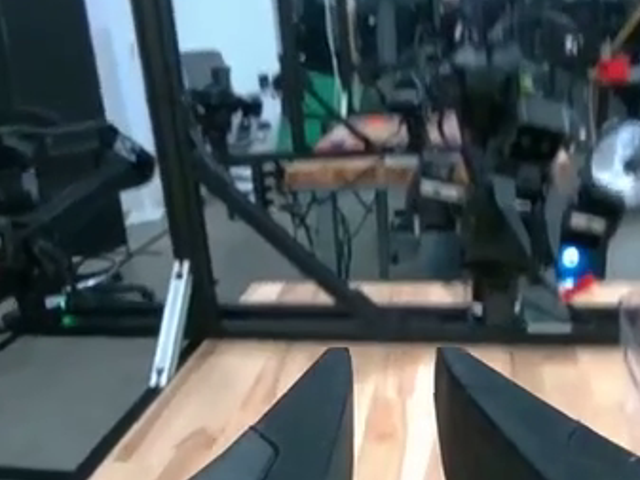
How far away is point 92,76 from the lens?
3438mm

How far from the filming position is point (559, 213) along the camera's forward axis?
0.51 meters

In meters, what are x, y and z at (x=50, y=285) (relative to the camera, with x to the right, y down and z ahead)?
(-0.359, 0.062, 0.838)

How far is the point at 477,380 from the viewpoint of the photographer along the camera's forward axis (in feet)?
0.29

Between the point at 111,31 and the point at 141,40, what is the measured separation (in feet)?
10.23

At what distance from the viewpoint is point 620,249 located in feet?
10.51

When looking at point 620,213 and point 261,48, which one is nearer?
point 620,213

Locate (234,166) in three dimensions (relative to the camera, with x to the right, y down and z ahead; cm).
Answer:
(-25.9, -22.4, 192.4)

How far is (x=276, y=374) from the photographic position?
690 millimetres

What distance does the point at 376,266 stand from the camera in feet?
9.12

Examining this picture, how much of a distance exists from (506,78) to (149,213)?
3712 millimetres

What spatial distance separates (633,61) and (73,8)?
320.0 cm

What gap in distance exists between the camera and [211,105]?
188.8 centimetres

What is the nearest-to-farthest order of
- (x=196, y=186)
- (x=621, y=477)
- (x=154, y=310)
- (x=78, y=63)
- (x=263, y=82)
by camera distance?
(x=621, y=477), (x=196, y=186), (x=154, y=310), (x=263, y=82), (x=78, y=63)

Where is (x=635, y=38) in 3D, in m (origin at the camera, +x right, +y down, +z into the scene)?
(1.957, -1.245, 3.800)

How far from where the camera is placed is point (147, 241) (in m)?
3.93

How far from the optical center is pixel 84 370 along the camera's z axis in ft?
8.22

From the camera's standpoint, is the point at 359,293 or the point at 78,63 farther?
the point at 78,63

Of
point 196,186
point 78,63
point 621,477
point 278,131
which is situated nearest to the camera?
point 621,477

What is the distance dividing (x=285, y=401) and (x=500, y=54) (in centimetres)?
52.7

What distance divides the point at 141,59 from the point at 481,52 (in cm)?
36.2

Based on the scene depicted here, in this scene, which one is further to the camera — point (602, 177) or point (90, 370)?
point (602, 177)

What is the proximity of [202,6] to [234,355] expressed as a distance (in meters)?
3.40
